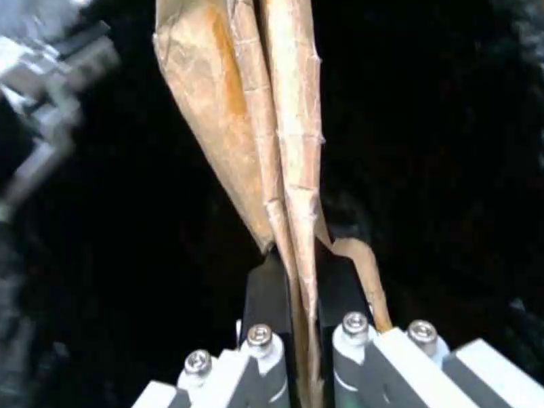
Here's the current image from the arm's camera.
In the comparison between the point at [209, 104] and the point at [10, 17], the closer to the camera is the point at [209, 104].
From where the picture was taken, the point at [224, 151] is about 0.118 m away.
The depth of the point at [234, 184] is 0.119 m.
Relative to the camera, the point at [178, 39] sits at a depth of 0.119 m.
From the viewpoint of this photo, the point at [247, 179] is 0.116 m away.
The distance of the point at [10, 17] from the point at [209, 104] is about 0.517 m.
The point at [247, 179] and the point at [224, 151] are 0.011 m apart.
